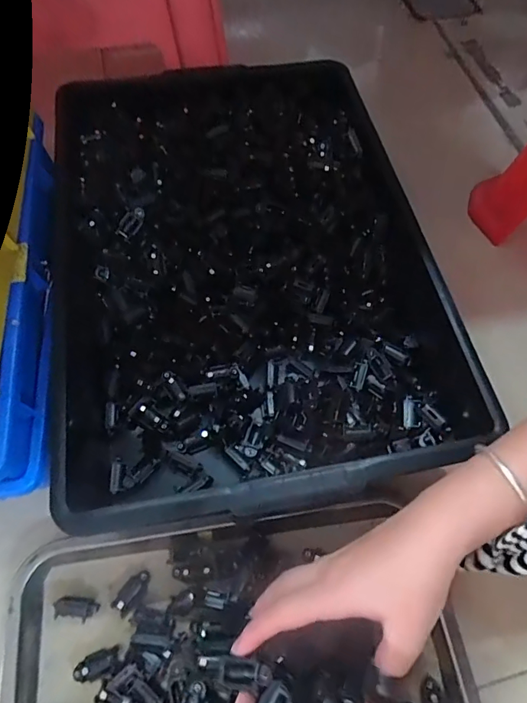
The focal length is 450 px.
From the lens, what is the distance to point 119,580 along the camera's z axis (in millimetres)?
382

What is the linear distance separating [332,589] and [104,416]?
257mm

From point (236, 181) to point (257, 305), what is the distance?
135 mm

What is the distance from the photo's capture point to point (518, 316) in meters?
0.541

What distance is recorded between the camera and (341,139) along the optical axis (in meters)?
0.491

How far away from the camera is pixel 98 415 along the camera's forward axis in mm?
420

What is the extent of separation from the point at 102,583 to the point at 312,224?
39.2 cm

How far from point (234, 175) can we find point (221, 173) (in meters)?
0.015

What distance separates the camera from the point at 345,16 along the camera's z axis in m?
0.991

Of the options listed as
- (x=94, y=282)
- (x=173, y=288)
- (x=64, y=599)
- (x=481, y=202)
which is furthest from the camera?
(x=481, y=202)

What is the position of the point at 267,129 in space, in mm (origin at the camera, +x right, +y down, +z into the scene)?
(5, -242, 488)

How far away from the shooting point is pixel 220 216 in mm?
482

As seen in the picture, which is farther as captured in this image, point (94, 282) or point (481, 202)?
point (481, 202)

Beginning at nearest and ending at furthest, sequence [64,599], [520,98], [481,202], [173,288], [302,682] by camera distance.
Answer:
[302,682], [64,599], [173,288], [481,202], [520,98]

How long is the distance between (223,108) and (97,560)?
47.6 cm

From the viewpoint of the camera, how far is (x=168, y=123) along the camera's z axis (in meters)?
0.510

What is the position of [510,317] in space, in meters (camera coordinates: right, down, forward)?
(0.298, -0.041, 0.543)

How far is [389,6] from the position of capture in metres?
0.854

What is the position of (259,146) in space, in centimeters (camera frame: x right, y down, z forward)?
(-0.4, -21.5, 47.2)

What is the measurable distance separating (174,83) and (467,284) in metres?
0.429

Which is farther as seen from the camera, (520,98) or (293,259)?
(520,98)

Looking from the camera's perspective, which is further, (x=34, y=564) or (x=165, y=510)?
(x=34, y=564)

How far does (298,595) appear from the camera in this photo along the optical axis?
285mm
